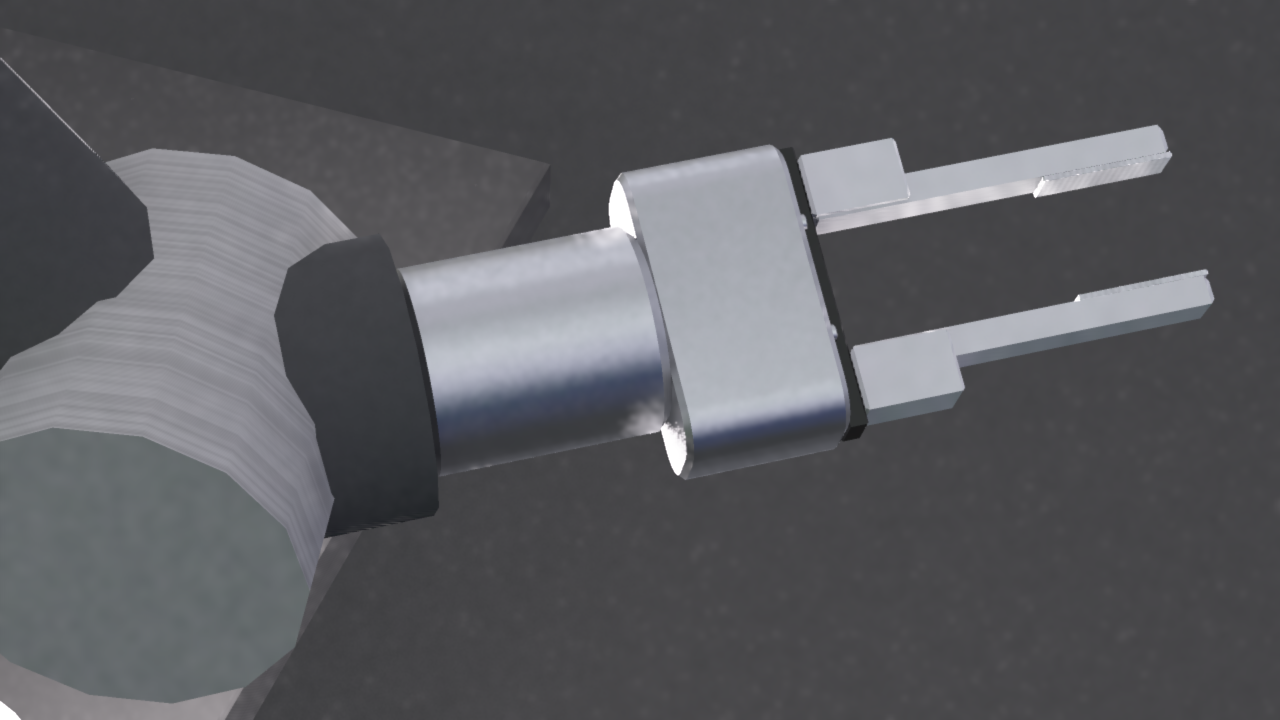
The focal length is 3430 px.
1. So how far away from us is pixel 205,314 in this picture, in metres?
Approximately 0.921 metres
2. What is the Euclidean distance between pixel 11,534 and pixel 308,209, in metres?
Approximately 0.127 metres
3. What distance separates pixel 249,641 from the camera, in metres?
Approximately 0.931 metres
4. In this picture, how far from the camera is pixel 1219,74, in metres?
Approximately 3.158 metres
5. I want the one farther from the camera, pixel 1001,398 or pixel 11,534.
Pixel 1001,398
6. From where this photo was taken, how far away is pixel 308,209, in metres?
Approximately 0.966 metres
7. What depth would a depth sensor at the camera report for pixel 31,380, in metres?
Approximately 0.905 metres
